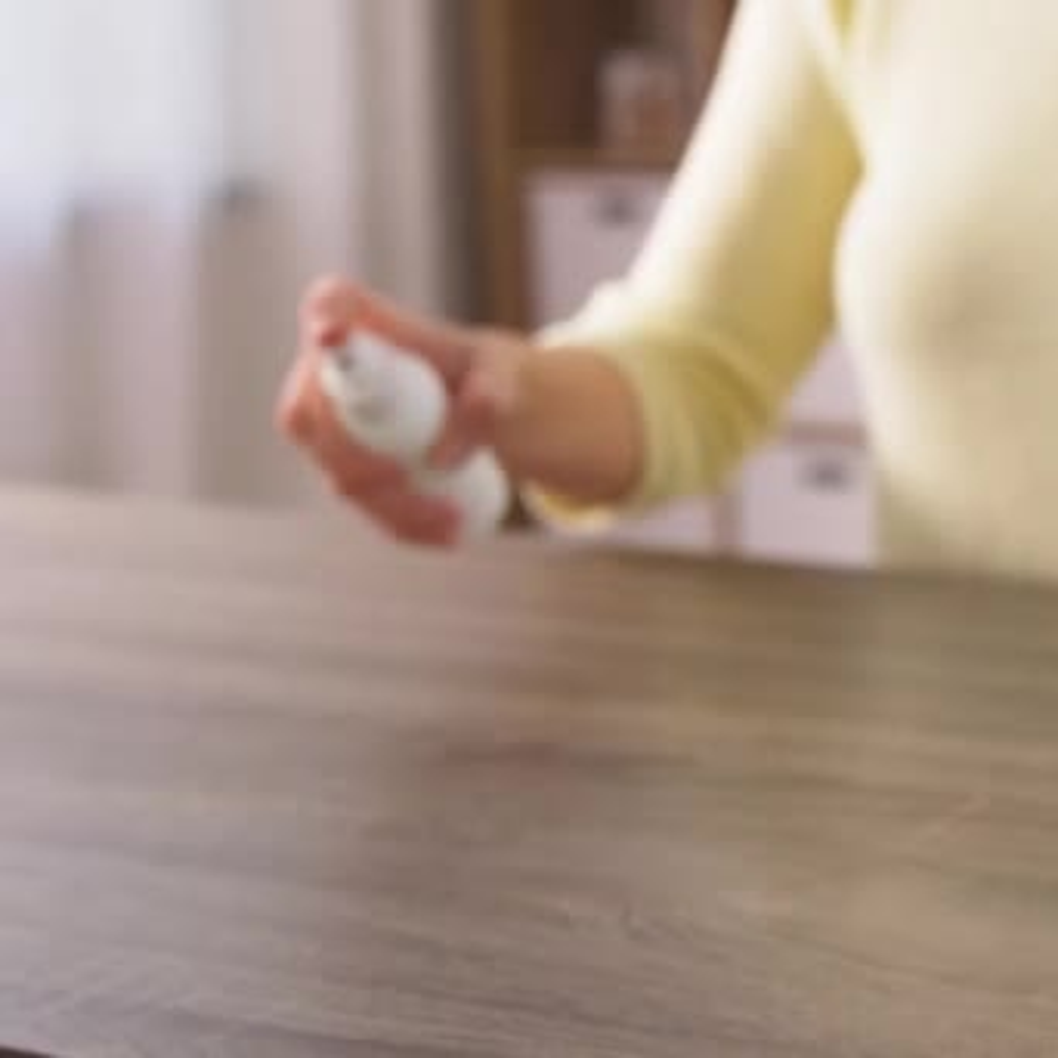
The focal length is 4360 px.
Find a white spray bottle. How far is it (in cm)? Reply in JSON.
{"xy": [409, 425], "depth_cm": 174.1}
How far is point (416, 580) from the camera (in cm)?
180.3
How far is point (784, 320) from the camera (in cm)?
199.6
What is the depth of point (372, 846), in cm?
143.4
